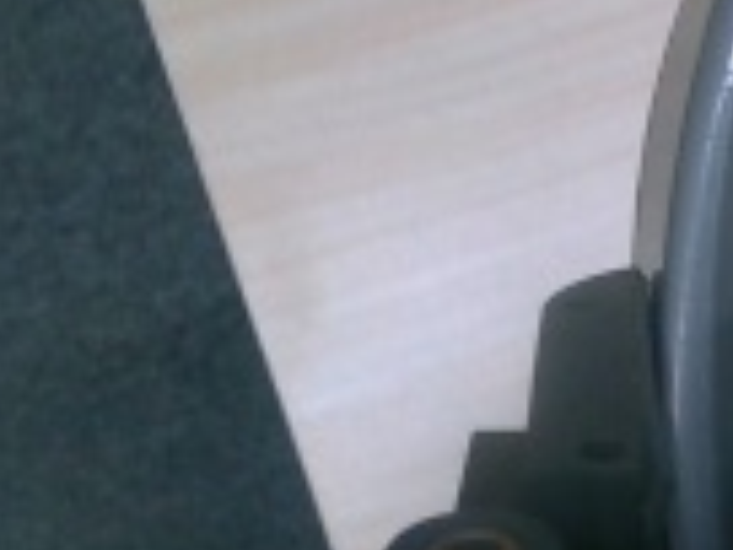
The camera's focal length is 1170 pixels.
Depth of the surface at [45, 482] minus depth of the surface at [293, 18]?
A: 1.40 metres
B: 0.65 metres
B
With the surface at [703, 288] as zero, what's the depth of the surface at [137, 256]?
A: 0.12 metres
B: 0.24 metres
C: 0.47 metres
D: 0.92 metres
D
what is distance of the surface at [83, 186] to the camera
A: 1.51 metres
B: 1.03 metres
B
